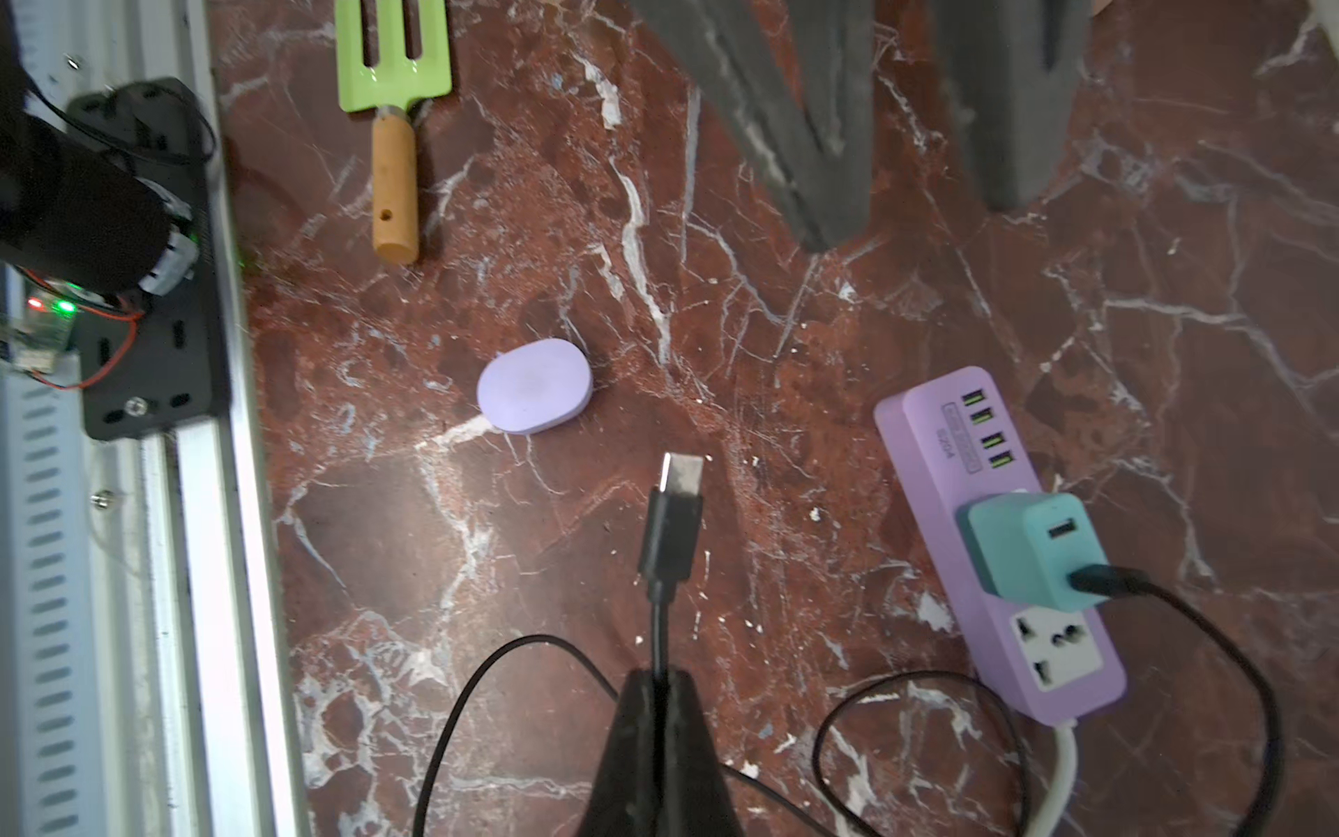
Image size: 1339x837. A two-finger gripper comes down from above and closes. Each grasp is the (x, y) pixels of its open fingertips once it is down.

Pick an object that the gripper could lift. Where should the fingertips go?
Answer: [[1048, 465], [1112, 623]]

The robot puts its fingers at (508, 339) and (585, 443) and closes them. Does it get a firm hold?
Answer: Yes

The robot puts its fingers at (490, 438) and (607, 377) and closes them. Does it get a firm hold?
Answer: Yes

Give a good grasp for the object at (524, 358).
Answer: [[529, 338], [558, 451]]

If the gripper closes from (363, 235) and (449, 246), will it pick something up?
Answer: Yes

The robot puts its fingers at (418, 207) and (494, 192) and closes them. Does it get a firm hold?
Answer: No

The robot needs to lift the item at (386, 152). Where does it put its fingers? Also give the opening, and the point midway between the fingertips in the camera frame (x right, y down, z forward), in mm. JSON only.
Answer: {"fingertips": [[346, 213], [462, 176]], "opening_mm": 70, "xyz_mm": [-147, -125, 278]}

